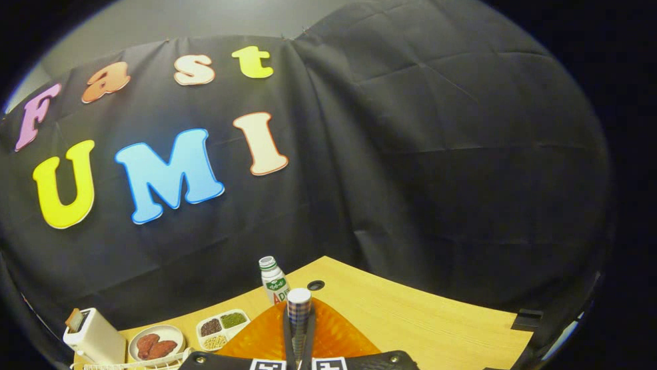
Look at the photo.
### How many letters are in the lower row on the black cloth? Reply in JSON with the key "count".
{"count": 3}

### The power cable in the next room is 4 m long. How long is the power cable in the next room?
4 m

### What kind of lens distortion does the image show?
Wide-angle fisheye distortion

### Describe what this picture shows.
A fisheye view over a gripper shows a light wooden table with a bottle, a white toaster-like item and food-like items in white dishes, in front of a black cloth with colourful letters on it.

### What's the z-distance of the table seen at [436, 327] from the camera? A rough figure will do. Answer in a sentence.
The depth is 12 in.

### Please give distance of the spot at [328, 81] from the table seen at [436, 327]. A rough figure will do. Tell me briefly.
Around 42 in, point to point.

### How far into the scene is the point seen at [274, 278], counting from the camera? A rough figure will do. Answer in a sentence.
I'd say 16 in.

